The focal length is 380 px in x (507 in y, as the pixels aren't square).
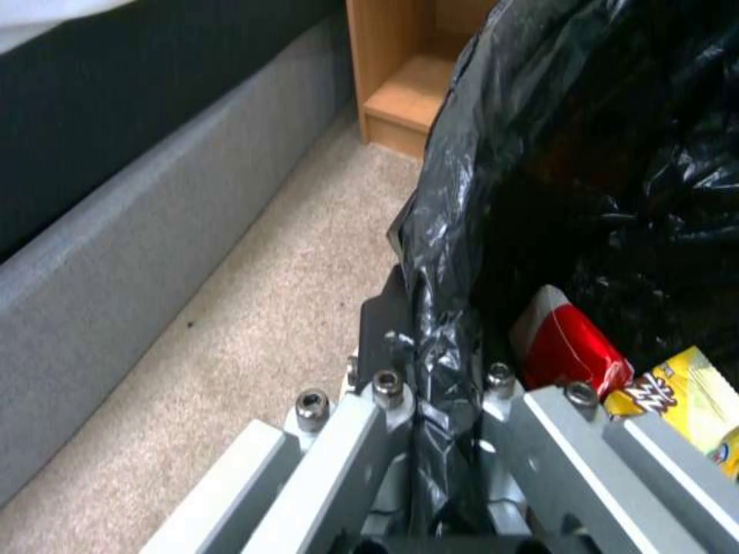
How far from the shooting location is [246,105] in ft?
1.882

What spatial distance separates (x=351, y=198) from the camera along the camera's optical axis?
68.7cm

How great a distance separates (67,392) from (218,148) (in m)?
0.309

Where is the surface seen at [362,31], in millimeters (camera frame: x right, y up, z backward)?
(-9, 339, -671)

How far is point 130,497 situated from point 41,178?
0.941 ft

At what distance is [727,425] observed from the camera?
17.7 centimetres

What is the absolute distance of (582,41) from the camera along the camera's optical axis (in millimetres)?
106

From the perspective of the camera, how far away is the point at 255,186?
652mm

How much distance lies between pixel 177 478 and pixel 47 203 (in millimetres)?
274

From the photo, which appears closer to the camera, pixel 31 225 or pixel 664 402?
pixel 664 402

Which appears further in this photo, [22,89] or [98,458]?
[98,458]

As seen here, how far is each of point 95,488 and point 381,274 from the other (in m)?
0.428

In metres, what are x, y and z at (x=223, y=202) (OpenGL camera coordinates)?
(-0.230, 0.095, -0.595)

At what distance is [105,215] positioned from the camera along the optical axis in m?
0.437

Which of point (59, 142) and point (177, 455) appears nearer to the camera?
point (59, 142)

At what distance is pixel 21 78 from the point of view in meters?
0.343

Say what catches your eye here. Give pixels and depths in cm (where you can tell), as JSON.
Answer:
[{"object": "yellow wrapper", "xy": [685, 392], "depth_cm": 18.7}, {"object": "black liner", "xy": [462, 231]}, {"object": "red-white packet", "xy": [567, 347]}]

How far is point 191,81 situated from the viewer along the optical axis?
1.578ft
